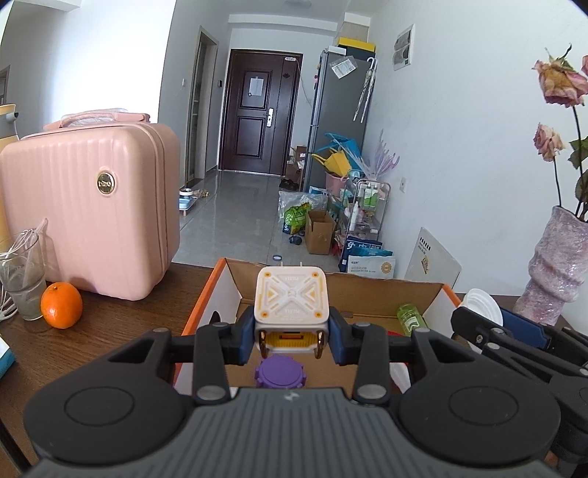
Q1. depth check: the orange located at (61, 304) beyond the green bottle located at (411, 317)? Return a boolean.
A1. False

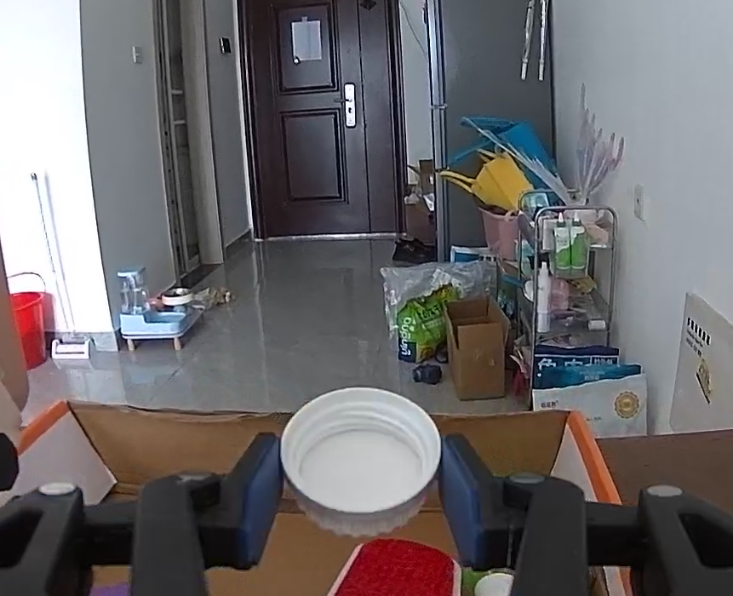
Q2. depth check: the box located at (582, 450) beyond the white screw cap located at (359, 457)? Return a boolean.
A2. True

